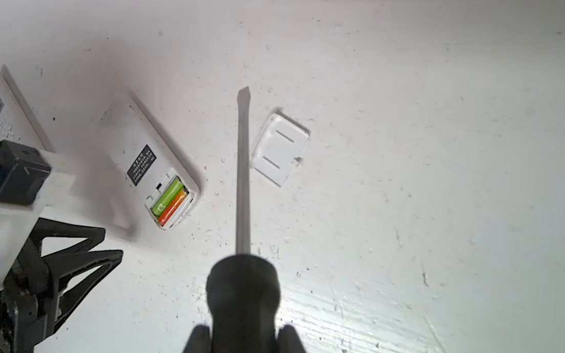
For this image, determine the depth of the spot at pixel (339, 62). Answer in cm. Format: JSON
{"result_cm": 26.1}
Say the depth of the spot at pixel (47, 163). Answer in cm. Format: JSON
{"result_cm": 22.0}
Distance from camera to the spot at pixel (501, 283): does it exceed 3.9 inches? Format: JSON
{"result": true}
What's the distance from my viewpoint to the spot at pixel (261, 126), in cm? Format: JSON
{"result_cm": 28.6}
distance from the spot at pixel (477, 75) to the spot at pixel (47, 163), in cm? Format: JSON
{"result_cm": 29.1}
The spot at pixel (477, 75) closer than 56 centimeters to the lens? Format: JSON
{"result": true}
